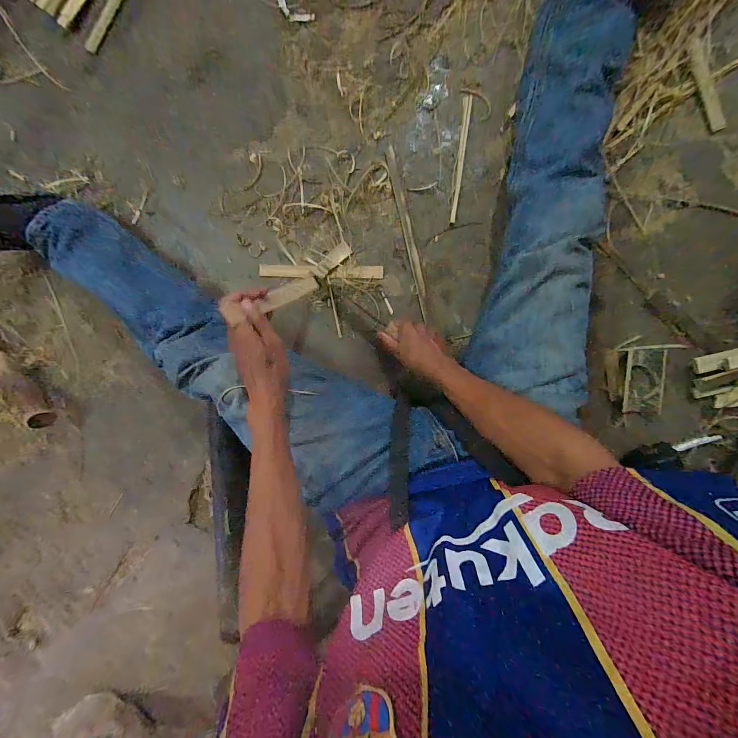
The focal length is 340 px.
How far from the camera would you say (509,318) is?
1.561 ft

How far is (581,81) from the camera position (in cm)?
50.6

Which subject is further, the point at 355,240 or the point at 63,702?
the point at 63,702

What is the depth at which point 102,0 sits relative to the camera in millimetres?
646

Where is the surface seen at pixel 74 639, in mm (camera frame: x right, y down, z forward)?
(-667, 612, 771)

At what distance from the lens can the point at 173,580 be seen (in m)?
0.749

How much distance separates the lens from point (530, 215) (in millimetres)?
490

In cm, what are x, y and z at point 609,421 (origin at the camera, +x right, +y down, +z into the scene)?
(45.2, 9.9, 64.0)

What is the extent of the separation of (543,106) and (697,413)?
0.596m

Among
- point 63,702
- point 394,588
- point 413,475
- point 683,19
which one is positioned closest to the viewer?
point 394,588

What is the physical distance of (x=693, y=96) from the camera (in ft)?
1.908

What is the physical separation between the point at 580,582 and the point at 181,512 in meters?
0.761

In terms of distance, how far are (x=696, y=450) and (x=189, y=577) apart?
3.483 feet

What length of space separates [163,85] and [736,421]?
1.231 meters

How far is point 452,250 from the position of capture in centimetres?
63.5

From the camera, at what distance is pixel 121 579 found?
0.757 metres

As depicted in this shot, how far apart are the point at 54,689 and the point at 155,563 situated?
381mm

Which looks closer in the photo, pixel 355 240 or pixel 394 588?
pixel 394 588

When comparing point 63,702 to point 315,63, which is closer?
point 315,63

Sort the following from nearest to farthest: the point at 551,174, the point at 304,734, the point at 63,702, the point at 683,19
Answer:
the point at 304,734 < the point at 551,174 < the point at 683,19 < the point at 63,702

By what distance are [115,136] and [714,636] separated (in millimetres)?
1016

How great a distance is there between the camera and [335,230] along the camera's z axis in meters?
0.644

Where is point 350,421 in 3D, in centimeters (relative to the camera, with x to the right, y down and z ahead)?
(-2.6, 7.3, 47.6)
